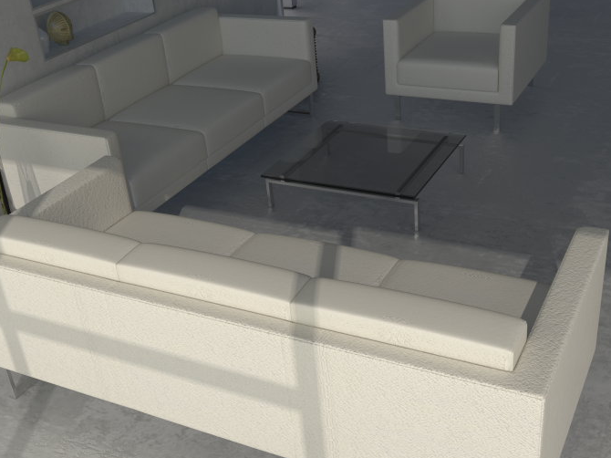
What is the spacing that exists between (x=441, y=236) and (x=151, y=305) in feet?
5.60

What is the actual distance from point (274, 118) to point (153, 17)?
97cm

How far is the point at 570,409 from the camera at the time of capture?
2.19 m

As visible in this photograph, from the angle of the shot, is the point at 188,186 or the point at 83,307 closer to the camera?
the point at 83,307

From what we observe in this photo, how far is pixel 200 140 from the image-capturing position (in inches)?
154

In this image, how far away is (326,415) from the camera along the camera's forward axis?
2.09m

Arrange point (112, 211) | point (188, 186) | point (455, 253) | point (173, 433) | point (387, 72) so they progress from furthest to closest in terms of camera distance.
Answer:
point (387, 72) → point (188, 186) → point (455, 253) → point (112, 211) → point (173, 433)

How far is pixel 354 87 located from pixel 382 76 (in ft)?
0.88

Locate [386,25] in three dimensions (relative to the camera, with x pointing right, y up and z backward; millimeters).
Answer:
(452, 1141, -4557)

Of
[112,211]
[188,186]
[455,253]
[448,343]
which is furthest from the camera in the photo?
[188,186]

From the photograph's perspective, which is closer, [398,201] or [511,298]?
[511,298]

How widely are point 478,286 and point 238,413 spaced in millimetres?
840

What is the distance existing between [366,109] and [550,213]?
1679 mm

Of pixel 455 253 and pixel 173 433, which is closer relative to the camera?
pixel 173 433

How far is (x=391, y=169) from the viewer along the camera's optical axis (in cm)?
377

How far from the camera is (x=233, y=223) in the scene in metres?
3.85

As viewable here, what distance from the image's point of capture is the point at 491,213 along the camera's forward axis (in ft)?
12.2

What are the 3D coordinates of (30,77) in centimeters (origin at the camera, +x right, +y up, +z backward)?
(-135, 75, -400)

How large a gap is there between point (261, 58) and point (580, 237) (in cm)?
292

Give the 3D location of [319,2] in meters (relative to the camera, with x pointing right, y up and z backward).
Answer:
(0.13, 2.10, -7.56)

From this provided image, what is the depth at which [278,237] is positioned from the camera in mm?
2916

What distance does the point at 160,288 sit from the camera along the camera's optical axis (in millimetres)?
2259

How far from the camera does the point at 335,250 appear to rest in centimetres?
279
